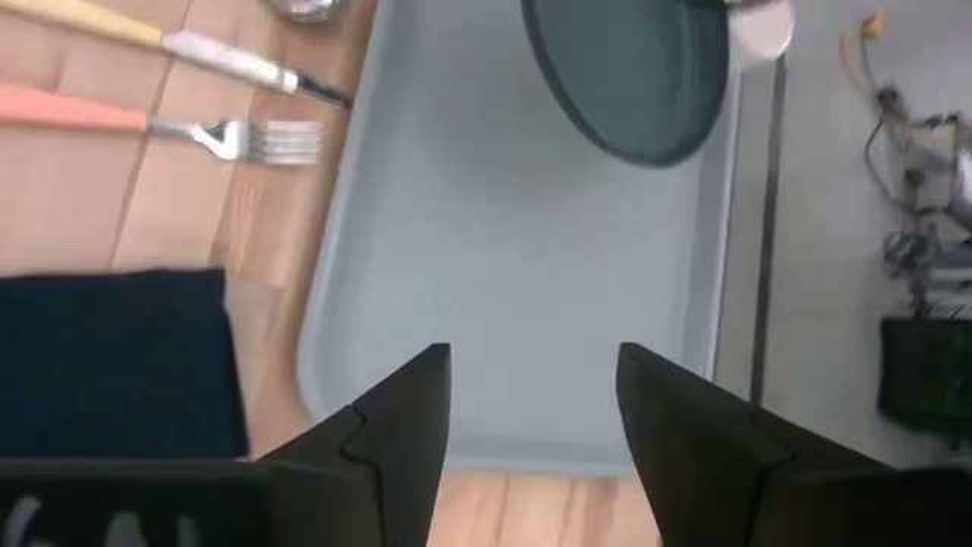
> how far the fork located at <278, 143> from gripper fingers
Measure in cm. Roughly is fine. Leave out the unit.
26
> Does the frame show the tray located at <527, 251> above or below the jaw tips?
Above
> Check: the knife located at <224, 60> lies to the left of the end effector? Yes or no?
Yes
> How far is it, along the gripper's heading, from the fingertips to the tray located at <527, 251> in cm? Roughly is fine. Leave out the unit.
27
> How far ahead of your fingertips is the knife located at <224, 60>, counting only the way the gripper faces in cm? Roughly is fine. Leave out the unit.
22
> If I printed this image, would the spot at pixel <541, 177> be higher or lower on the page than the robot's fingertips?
Higher
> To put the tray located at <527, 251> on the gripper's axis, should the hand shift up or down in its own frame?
down
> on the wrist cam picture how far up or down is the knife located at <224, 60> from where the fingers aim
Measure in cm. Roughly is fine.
up 7
